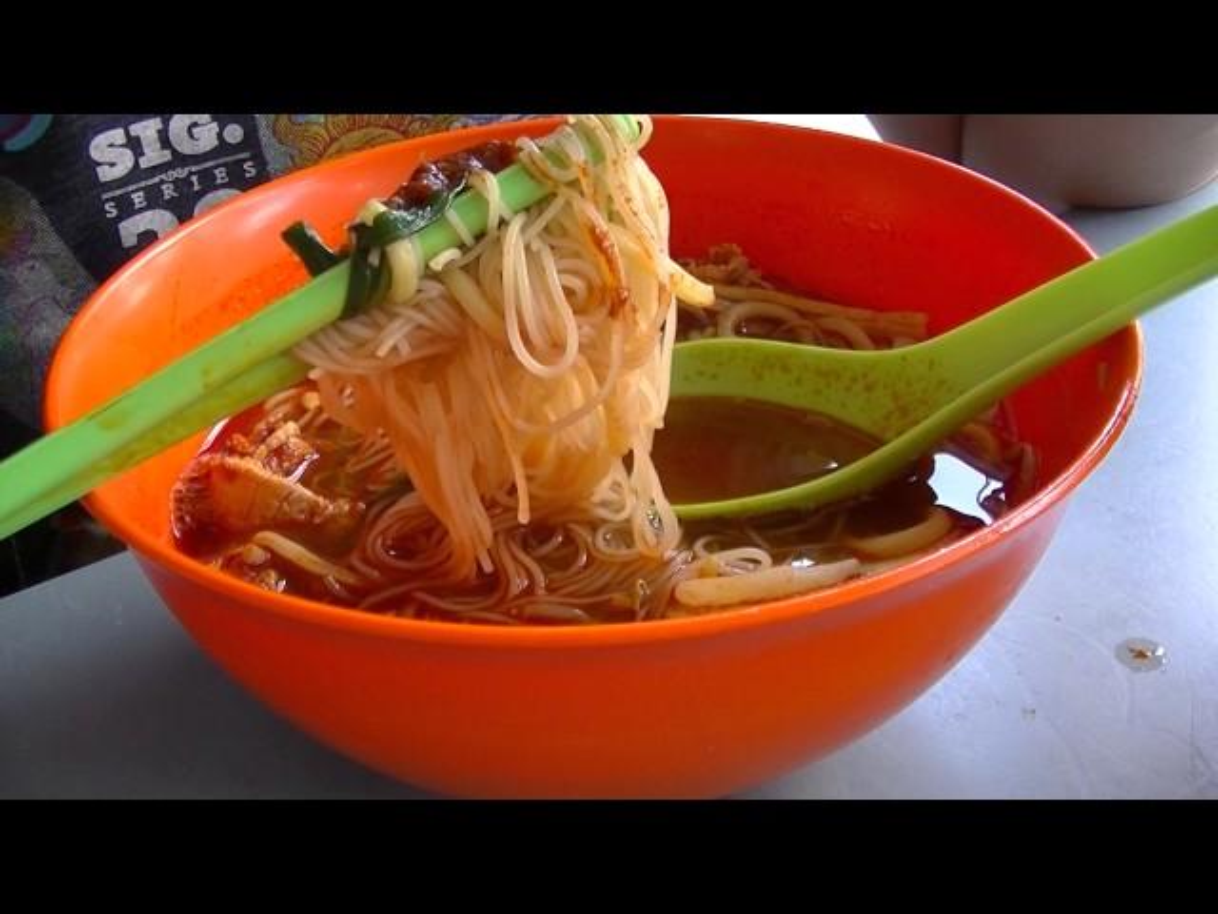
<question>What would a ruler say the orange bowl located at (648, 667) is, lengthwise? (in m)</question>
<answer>0.188 meters.</answer>
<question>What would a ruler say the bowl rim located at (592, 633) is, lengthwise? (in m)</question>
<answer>0.185 meters.</answer>
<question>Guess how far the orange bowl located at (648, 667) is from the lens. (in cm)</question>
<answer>33.4 centimeters.</answer>
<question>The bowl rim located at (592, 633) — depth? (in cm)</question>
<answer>32.6 centimeters.</answer>
